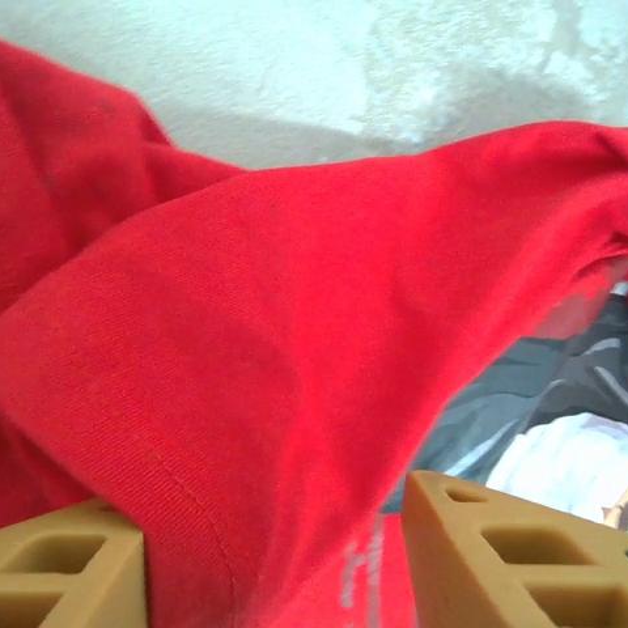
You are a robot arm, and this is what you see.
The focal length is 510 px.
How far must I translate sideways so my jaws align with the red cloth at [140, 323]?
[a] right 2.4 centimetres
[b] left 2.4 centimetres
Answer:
[b] left 2.4 centimetres
